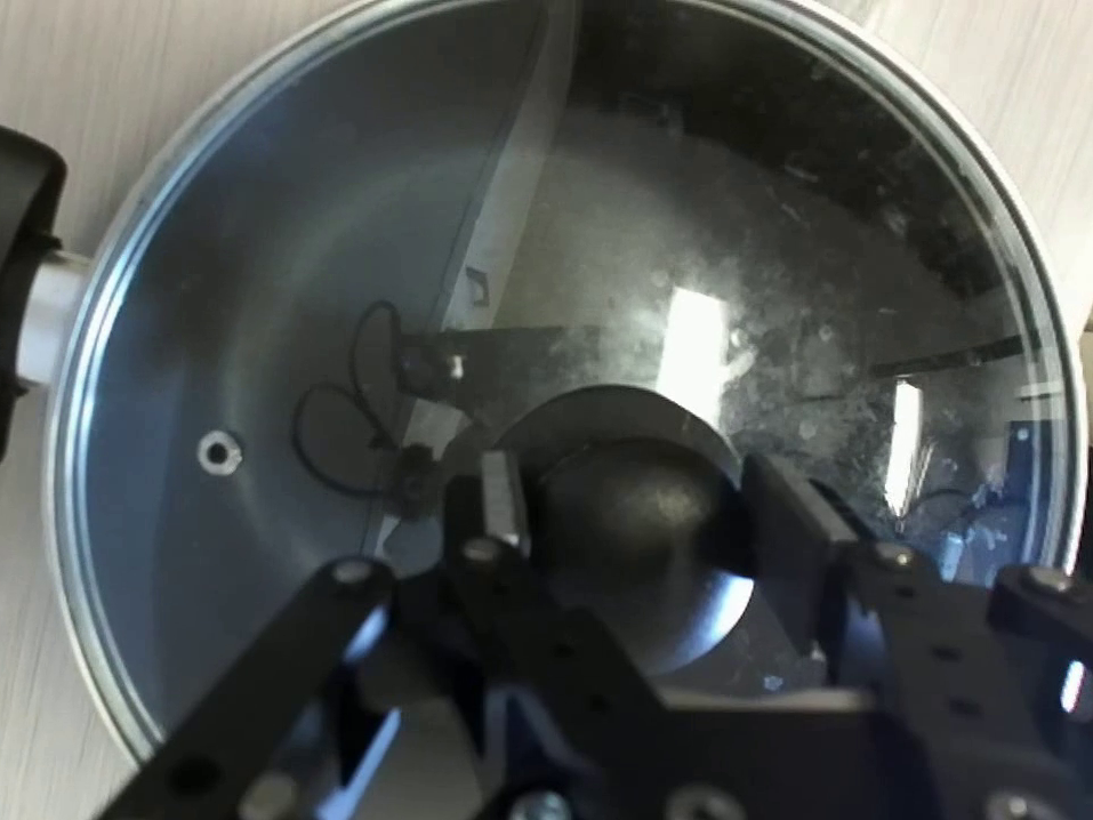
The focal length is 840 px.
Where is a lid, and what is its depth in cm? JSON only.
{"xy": [512, 203], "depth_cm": 20.1}
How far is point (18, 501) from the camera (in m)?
0.300
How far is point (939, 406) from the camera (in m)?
0.210
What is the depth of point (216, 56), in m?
0.281
